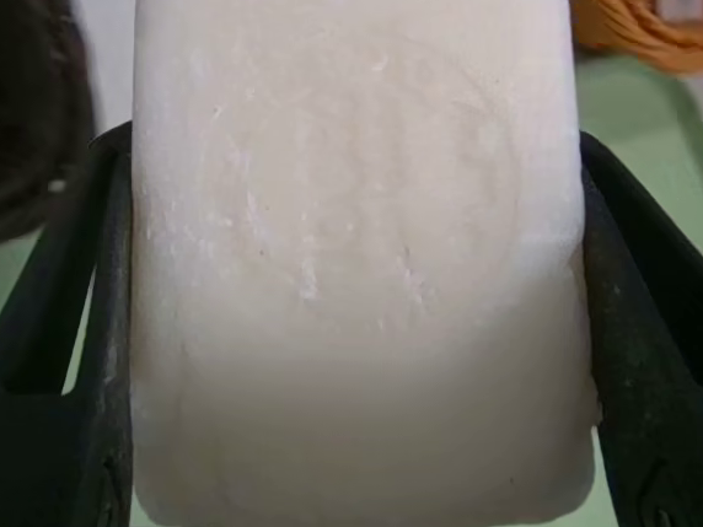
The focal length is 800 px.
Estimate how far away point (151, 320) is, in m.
0.092
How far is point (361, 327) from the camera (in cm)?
9.0
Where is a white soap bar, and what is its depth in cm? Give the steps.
Position in the image: (363, 390)
Endpoints: (135, 219), (582, 204)
Size in pixels = sqrt((582 - 135)^2 + (219 - 204)^2) = 447 px
Physical size ≈ 5.4 cm
Distance from the camera = focal length * physical size / size in pixels = 800 * 5.4 / 447 = 9.7 cm
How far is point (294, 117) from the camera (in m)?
0.095
